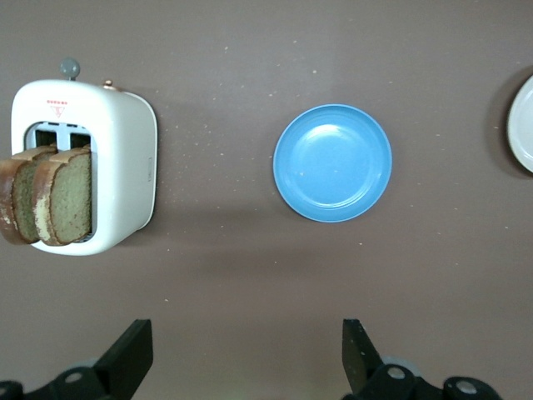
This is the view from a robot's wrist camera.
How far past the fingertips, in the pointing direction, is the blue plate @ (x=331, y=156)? 399 mm
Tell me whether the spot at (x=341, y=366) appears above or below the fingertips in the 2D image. below
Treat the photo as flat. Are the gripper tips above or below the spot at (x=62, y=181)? below
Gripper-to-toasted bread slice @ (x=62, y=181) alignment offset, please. left by 218 mm, up by 70 mm
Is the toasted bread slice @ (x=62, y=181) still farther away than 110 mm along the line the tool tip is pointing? yes
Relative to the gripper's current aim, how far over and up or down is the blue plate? right by 116 mm, up by 109 mm
